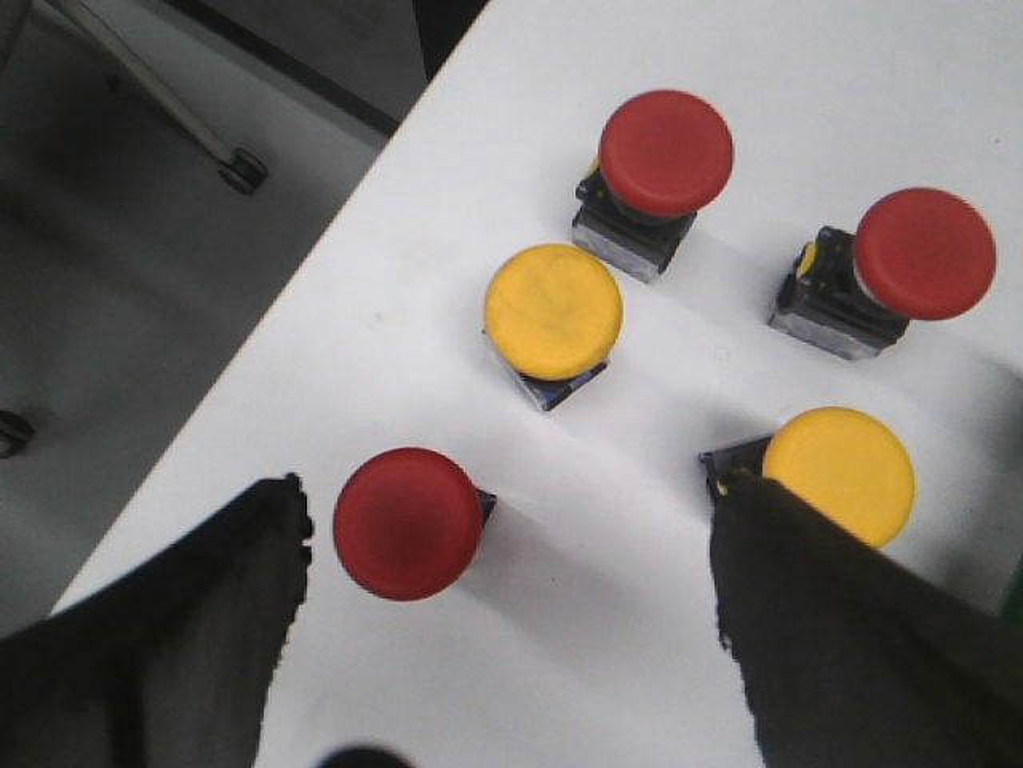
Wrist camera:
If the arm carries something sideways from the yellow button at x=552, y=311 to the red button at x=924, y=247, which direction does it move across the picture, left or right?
right
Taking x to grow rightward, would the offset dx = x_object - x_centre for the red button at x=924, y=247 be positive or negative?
positive
